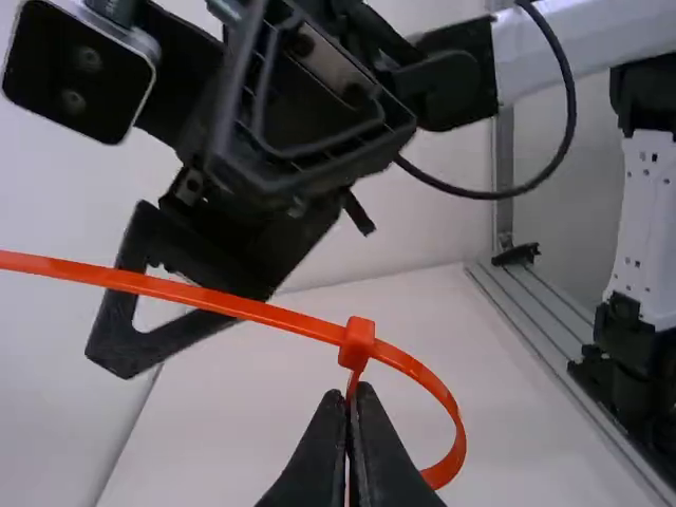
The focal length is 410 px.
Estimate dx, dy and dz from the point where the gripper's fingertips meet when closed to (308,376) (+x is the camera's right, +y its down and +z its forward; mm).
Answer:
(-67, 174, 628)

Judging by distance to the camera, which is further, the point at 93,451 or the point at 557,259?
the point at 557,259

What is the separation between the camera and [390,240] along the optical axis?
3.285 feet

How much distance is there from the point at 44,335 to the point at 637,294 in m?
0.716

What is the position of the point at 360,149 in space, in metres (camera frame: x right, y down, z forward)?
(0.004, -0.034, 0.129)

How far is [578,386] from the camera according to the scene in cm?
58.5

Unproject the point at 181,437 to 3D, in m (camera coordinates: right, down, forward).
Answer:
(-0.258, 0.280, 0.636)

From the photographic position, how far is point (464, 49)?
234 mm

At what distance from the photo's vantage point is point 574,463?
1.633 ft

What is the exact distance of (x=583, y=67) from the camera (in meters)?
0.282

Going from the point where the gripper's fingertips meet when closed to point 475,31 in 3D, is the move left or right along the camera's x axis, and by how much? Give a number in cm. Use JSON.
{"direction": "right", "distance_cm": 7.3}

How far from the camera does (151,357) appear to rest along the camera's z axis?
13.4 cm

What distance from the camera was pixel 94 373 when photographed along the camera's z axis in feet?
2.081

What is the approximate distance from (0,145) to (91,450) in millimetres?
439

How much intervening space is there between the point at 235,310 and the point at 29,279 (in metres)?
0.595

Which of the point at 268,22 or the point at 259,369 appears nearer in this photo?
the point at 268,22

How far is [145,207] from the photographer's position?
16.4 centimetres

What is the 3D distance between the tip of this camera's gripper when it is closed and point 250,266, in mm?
99

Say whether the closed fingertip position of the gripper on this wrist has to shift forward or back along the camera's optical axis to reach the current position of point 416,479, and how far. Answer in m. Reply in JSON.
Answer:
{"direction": "back", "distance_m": 0.038}

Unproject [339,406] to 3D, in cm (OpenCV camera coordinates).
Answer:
(-0.1, 2.9, 8.1)

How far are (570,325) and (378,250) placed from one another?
457mm

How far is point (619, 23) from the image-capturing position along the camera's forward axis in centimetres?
27.6

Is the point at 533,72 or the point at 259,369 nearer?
the point at 533,72

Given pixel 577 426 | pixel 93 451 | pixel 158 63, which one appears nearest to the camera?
pixel 158 63

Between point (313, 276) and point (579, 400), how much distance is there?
626mm

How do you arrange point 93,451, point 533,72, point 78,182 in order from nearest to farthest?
point 533,72
point 93,451
point 78,182

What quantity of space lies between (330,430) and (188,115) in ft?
0.492
